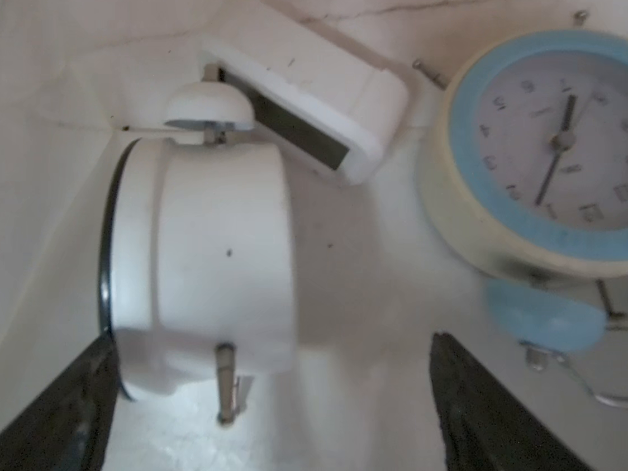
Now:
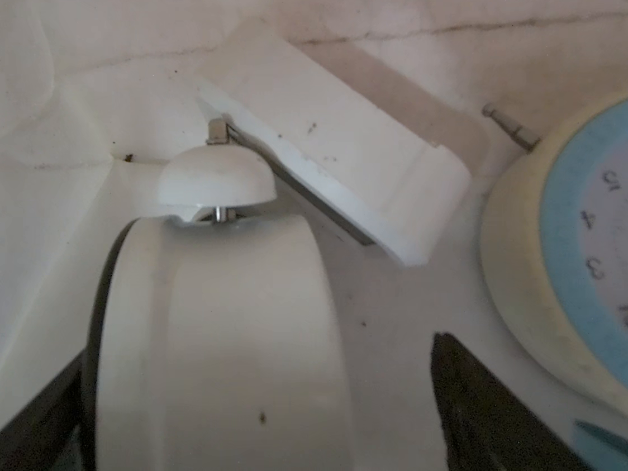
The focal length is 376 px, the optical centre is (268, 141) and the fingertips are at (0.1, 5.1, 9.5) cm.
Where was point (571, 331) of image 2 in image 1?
[471, 197]
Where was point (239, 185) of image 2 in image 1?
[226, 106]
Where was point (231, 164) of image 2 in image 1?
[221, 91]
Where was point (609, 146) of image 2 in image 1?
[494, 72]
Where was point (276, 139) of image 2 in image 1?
[264, 72]
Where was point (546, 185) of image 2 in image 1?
[452, 103]
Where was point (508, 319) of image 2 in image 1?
[438, 225]
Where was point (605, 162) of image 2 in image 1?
[495, 88]
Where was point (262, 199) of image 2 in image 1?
[243, 121]
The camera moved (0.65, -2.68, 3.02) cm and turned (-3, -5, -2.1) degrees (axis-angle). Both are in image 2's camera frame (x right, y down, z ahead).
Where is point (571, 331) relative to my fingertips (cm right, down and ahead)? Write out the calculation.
Same point in image 1: (471, 197)
Lens distortion: small
With the camera's turn undone = (471, 197) rotated by (3, 5, 2.1) degrees = (512, 188)
Parallax in y = 188 - 331 = -143 px
Pixels from centre = 188 - 141 = 47 px
Depth = (focal length · move down - pixels from centre · move ahead) / parallax = (376 · (-2.68) - 47 · 3.02) / (-143) = (-1007.68 - 141.94) / (-143) = -1149.62 / (-143) = 8.0 cm
Right of the camera ≈ 6.5 cm
Down from the camera ≈ 3.8 cm
From the fingertips = (right, down, depth) - fingertips = (6.5, 3.8, 8.0) - (0.1, 5.1, 9.5) = (6.4, -1.3, -1.5) cm
Would closing now pinch that exact spot? no
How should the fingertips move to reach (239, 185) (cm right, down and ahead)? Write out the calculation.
Same point in image 1: (226, 106)
Lens distortion: small
With the camera's turn undone = (226, 106) rotated by (3, 5, 2.1) degrees = (260, 85)
Parallax in y = 85 - 185 = -100 px
Pixels from centre = 85 - 141 = -56 px
Depth = (focal length · move down - pixels from centre · move ahead) / parallax = (376 · (-2.68) - (-56) · 3.02) / (-100) = (-1007.68 - (-169.12)) / (-100) = -838.56 / (-100) = 8.4 cm
Right of the camera = (x - centre x) · depth / focal length = (239 - 268) · 8.4 / 376 = -0.6 cm
Down from the camera = (y - centre y) · depth / focal length = (185 - 141) · 8.4 / 376 = 1.0 cm
From the fingertips = (right, down, depth) - fingertips = (-0.6, 1.0, 8.4) - (0.1, 5.1, 9.5) = (-0.7, -4.1, -1.1) cm
Would closing now pinch that exact spot? no
